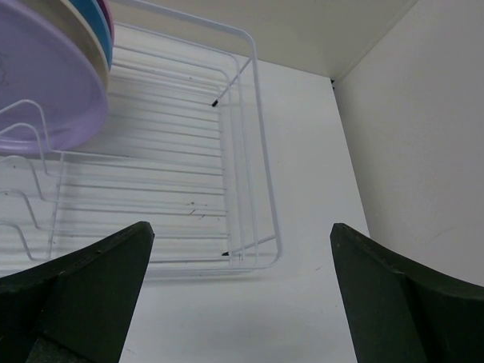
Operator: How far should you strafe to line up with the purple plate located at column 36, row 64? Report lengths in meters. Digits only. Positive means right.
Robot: -0.179
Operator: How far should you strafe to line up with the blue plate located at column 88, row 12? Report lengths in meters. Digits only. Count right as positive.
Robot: -0.140
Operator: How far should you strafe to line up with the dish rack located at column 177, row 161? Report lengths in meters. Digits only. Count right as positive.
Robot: -0.098
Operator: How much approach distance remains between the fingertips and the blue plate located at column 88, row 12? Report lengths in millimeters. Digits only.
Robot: 211
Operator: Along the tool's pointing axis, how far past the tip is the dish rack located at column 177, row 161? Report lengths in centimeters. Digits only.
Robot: 22.1
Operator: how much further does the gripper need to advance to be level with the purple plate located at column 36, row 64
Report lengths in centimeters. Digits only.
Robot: 16.8
